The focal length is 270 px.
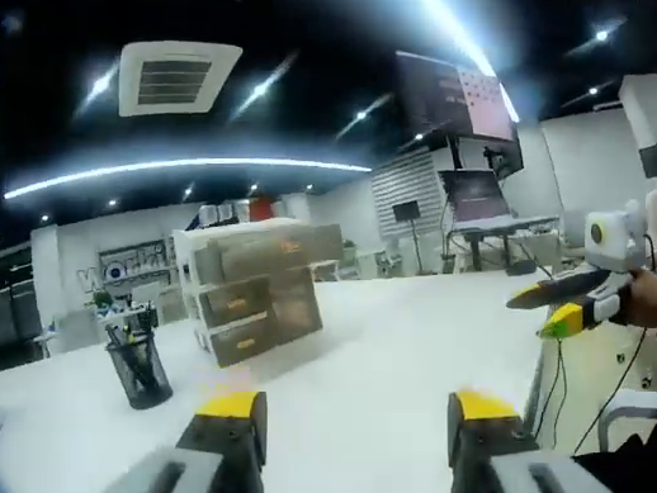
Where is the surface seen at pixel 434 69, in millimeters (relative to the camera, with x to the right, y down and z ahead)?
(386, -705, 816)

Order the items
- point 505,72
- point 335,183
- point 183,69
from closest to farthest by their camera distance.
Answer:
point 183,69 → point 505,72 → point 335,183

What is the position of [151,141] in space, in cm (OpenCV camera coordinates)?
(-235.9, -141.4, 276.7)

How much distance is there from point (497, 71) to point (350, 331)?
12.596 feet

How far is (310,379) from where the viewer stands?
1.036ft

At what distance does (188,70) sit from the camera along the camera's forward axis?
152.2 cm

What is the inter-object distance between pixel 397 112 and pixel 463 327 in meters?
4.128

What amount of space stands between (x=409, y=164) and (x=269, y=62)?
3910mm

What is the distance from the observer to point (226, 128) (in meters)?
3.199

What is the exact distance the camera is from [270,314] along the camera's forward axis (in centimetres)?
45.6

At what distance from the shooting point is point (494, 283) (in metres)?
0.580

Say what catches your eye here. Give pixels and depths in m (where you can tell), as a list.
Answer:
- desk (390,351): 0.355 m
- mesh pen holder (140,370)

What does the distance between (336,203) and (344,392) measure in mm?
6132

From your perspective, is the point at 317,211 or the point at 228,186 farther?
the point at 317,211

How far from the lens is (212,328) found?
0.381 meters

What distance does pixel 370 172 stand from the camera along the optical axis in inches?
233.93

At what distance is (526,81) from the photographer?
2.519 m

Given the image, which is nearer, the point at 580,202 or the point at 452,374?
the point at 452,374
